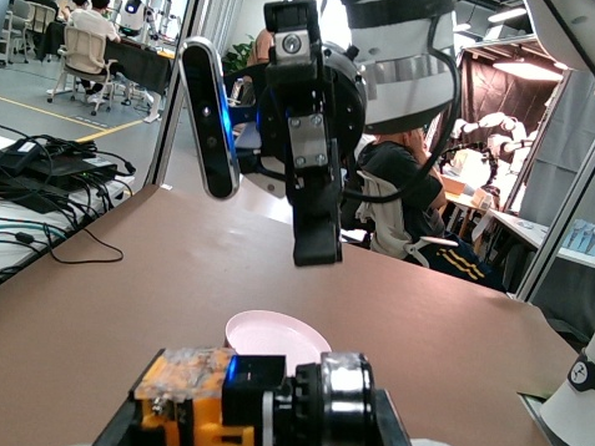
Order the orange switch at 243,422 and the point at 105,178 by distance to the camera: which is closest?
the orange switch at 243,422
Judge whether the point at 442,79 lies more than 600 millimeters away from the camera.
no
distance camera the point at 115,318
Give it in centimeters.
77.8 centimeters
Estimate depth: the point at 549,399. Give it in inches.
38.6 inches
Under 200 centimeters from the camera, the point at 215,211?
yes
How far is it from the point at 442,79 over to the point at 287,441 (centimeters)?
31.5 centimeters
